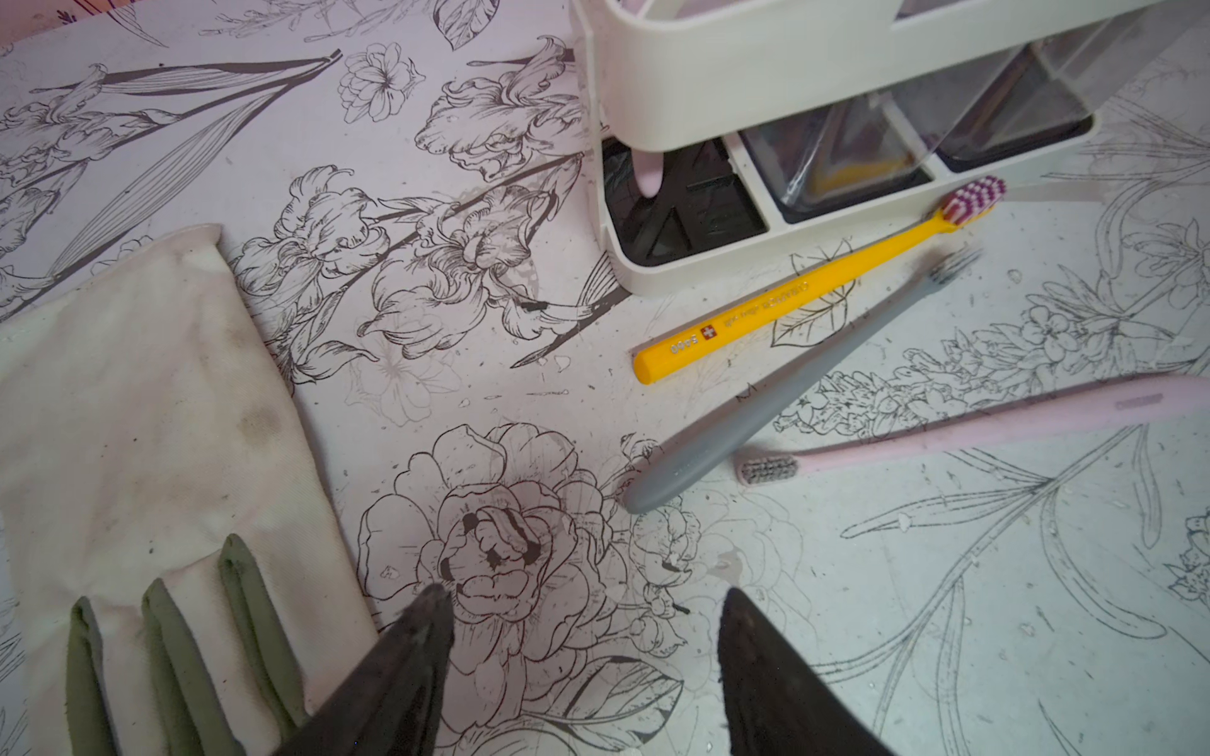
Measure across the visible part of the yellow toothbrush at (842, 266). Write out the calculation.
Physical span ≈ 18.1 cm
Endpoints: (635, 374), (1004, 184)
Span in pixels = √((1004 - 635)² + (374 - 184)²) = 415 px
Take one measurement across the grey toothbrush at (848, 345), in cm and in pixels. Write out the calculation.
Physical span ≈ 18.3 cm
Endpoints: (625, 506), (977, 253)
Span in pixels = √((977 - 625)² + (506 - 253)²) = 433 px
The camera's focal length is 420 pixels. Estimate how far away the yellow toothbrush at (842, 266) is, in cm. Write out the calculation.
Distance from the camera = focal length × physical span / span in pixels = 420 × 18.1 / 415 = 18.3 cm
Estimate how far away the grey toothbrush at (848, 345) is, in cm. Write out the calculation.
Distance from the camera = focal length × physical span / span in pixels = 420 × 18.3 / 433 = 17.8 cm
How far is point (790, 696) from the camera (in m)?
0.064
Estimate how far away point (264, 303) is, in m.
0.221
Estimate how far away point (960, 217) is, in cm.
19.1
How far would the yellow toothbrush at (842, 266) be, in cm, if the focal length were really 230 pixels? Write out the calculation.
Distance from the camera = focal length × physical span / span in pixels = 230 × 18.1 / 415 = 10.0 cm
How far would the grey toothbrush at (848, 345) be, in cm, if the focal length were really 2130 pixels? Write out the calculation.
Distance from the camera = focal length × physical span / span in pixels = 2130 × 18.3 / 433 = 90.0 cm
